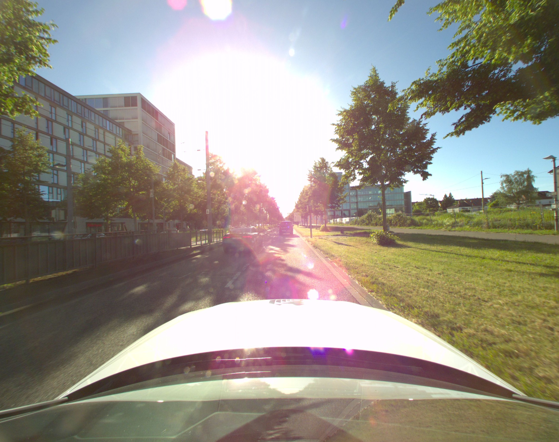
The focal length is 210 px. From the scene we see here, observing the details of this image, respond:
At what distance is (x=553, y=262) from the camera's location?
20.6ft

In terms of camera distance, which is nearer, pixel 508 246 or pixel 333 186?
pixel 508 246

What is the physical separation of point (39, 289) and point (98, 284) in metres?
0.98

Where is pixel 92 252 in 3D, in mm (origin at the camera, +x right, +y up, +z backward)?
(-5152, -874, -5639)

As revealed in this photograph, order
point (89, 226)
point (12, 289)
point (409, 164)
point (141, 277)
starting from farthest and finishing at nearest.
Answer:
point (89, 226)
point (409, 164)
point (141, 277)
point (12, 289)

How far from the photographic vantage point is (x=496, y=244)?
9766 millimetres

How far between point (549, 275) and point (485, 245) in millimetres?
5594

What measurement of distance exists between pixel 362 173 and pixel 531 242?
8728 mm

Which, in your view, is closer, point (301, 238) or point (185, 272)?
point (185, 272)

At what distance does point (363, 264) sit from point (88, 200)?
3926cm

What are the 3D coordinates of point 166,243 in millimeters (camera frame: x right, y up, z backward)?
(-5099, -1039, -9131)

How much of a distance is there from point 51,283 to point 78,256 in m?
0.91

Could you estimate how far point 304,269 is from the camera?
22.7 ft

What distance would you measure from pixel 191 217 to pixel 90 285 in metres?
60.1

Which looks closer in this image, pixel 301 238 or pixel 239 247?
pixel 239 247

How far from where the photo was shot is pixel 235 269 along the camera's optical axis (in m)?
7.20

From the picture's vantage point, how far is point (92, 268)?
563 cm

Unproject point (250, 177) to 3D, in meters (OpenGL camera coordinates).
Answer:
(-3.74, 4.72, -23.43)

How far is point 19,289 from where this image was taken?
12.9ft

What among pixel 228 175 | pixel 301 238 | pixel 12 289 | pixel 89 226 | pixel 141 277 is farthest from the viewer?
pixel 89 226

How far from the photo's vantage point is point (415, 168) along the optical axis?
11.4 m

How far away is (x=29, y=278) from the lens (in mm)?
4259

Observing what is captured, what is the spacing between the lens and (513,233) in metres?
14.2
